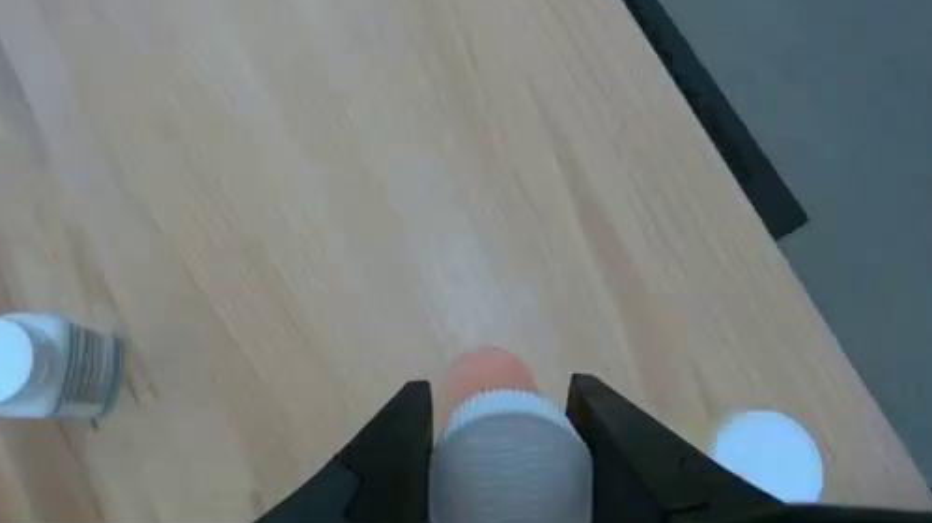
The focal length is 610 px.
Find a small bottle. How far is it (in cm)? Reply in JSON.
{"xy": [34, 367], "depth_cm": 26.5}
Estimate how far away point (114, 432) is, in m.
0.342
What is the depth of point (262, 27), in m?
0.225
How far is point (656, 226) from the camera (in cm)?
21.0
